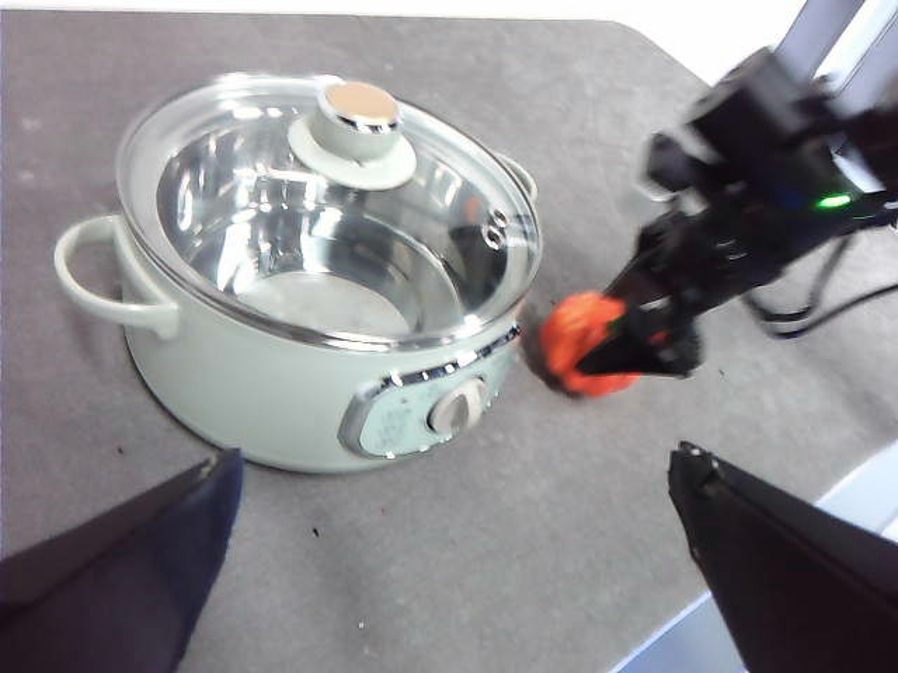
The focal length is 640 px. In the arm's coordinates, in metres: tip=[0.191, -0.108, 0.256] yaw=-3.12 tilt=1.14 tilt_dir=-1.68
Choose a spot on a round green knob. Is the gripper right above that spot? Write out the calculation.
Round green knob: pixel (364, 115)
Spot straight below the gripper: below the picture
Offset right in the picture ≈ -0.035 m
Offset up in the picture ≈ 0.242 m
Picture right, in the arm's axes = (cos(yaw), sin(yaw)) = (cos(-3.12), sin(-3.12)) = (-1.000, -0.022)
Picture up, in the arm's axes = (-sin(yaw), cos(yaw)) = (0.022, -1.000)
Move = offset right · picture right + offset up · picture up = -0.035 · (-1.000, -0.022) + 0.242 · (0.022, -1.000) = (0.040, -0.241) m
Target = tip + move = (0.191, -0.108) + (0.040, -0.241) = (0.231, -0.349) m
Distance to move = √(0.040² + (-0.241)²) = 0.244 m
Lined up (within 0.02 m)? 0.244 ≥ 0.02, so no
